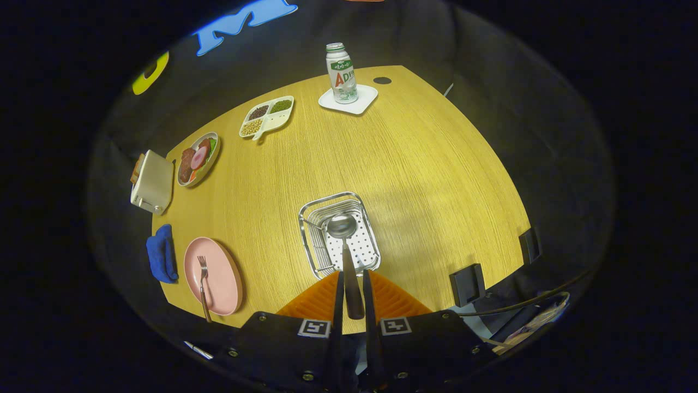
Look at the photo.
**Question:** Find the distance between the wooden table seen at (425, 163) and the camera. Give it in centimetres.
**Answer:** 31.1 centimetres, roughly.

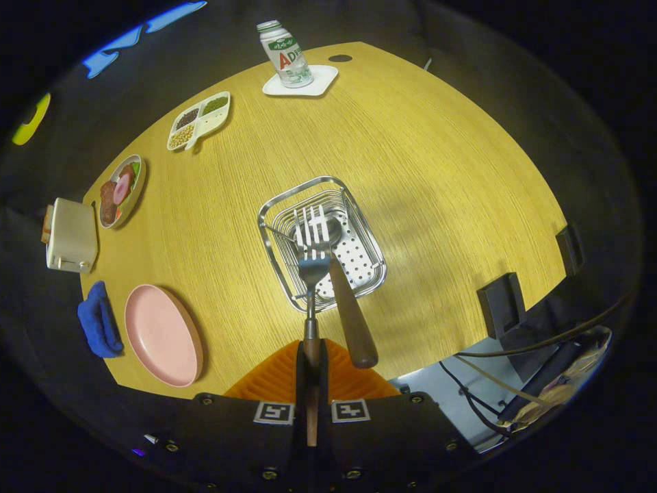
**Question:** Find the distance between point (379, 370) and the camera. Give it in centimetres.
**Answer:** 22.4 centimetres, roughly.

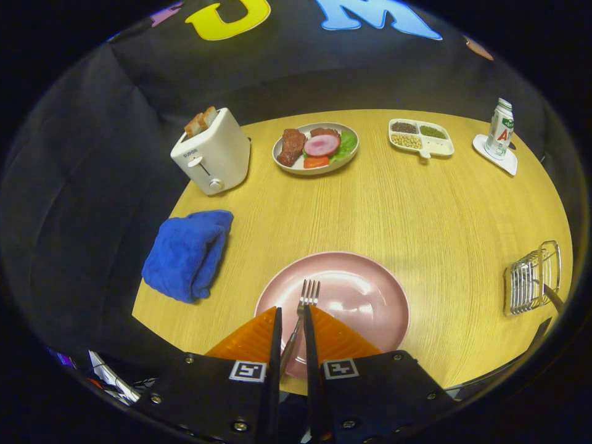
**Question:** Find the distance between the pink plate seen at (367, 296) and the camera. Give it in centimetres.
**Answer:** 23.2 centimetres, roughly.

